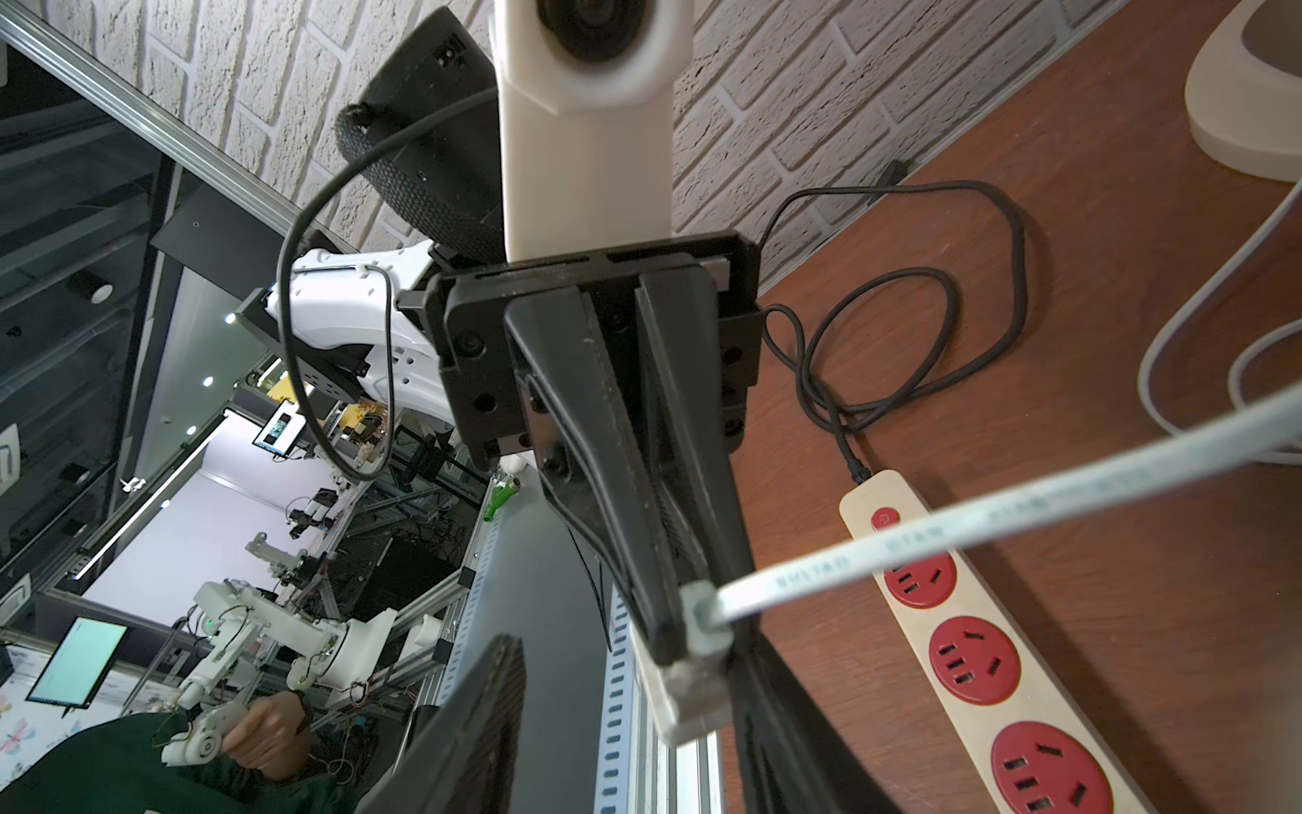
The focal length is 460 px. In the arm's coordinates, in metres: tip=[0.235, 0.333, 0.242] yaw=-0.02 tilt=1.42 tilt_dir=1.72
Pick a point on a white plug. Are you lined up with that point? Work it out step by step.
White plug: at (686, 693)
Spot straight below the gripper: (659, 672)
Gap right in the image: about 0.007 m
Gap up in the image: about -0.005 m
Image right, in the arm's axes = (cos(yaw), sin(yaw)) = (cos(-0.02), sin(-0.02)) = (1.000, -0.020)
Image up, in the arm's axes = (-sin(yaw), cos(yaw)) = (0.020, 1.000)
Move = gap right * image right + gap up * image up = 0.007 * (1.000, -0.020) + (-0.005) * (0.020, 1.000) = (0.007, -0.005) m
Goal = tip + move = (0.235, 0.333) + (0.007, -0.005) = (0.242, 0.328) m
Distance to move = sqrt(0.007^2 + (-0.005)^2) = 0.009 m
Lined up (within 0.02 m)? 0.009 < 0.02, so yes
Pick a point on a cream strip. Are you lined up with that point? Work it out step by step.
Cream strip: at (917, 635)
Spot straight below the gripper: (659, 672)
Gap right in the image: about -0.005 m (as if seen from straight overhead; perspective puts the point's pixel right of the landing spot)
Gap up in the image: about 0.073 m
Image right, in the arm's axes = (cos(yaw), sin(yaw)) = (cos(-0.02), sin(-0.02)) = (1.000, -0.020)
Image up, in the arm's axes = (-sin(yaw), cos(yaw)) = (0.020, 1.000)
Move = gap right * image right + gap up * image up = -0.005 * (1.000, -0.020) + 0.073 * (0.020, 1.000) = (-0.004, 0.073) m
Goal = tip + move = (0.235, 0.333) + (-0.004, 0.073) = (0.231, 0.406) m
Distance to move = sqrt((-0.004)^2 + 0.073^2) = 0.073 m
Lined up (within 0.02 m)? 0.073 >= 0.02, so no
